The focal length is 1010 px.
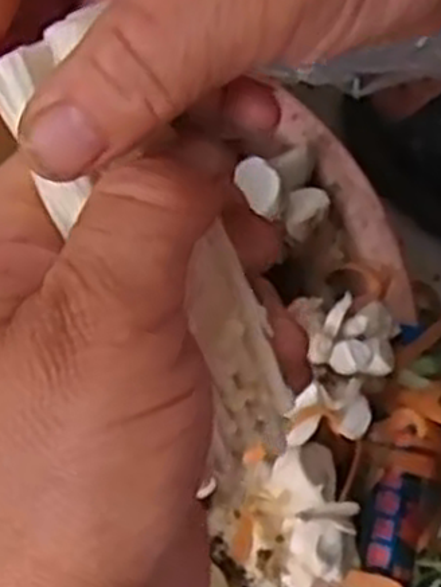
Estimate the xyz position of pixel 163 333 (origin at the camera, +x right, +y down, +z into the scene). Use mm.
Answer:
(-11, 8, 196)

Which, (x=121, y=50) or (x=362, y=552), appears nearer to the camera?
(x=121, y=50)

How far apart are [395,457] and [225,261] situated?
32.5 cm

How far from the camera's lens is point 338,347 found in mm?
492

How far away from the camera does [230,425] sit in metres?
0.235

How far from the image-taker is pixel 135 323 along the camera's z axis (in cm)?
19.4

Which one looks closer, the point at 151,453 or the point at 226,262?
the point at 151,453

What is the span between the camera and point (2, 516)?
0.621 ft

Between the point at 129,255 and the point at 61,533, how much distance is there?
0.054m

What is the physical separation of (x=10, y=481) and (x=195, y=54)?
88 mm

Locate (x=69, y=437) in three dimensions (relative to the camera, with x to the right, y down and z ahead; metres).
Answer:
(-0.028, 0.027, 0.188)

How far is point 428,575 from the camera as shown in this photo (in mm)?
662

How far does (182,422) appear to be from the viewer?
195 mm

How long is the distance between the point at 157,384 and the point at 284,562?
0.318 m

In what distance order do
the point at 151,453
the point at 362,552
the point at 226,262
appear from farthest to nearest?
the point at 362,552 → the point at 226,262 → the point at 151,453

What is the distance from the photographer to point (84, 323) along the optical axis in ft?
0.631

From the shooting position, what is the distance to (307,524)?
1.598ft

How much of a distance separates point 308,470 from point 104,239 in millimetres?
304

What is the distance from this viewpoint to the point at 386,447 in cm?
53.0

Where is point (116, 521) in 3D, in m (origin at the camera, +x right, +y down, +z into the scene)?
(-0.019, 0.042, 0.187)

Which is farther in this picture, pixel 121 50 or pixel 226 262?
pixel 226 262

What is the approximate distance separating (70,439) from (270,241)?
0.252ft

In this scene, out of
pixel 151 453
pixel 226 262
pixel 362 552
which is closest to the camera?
pixel 151 453
